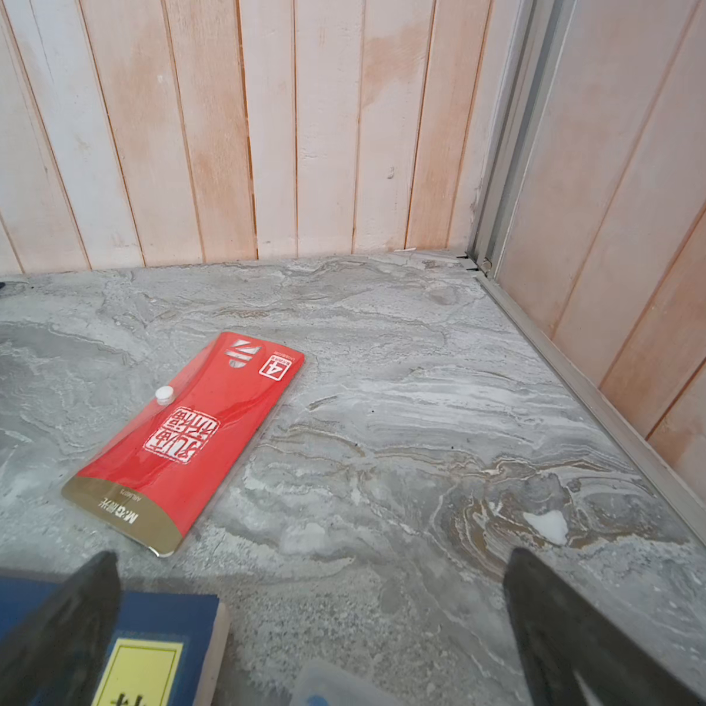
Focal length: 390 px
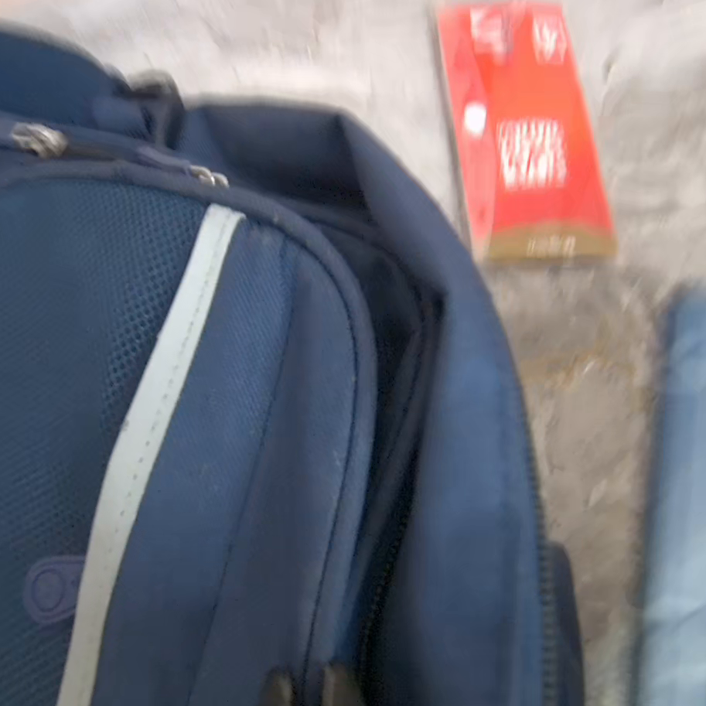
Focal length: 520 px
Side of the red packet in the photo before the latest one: left.
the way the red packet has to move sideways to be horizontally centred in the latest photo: left.
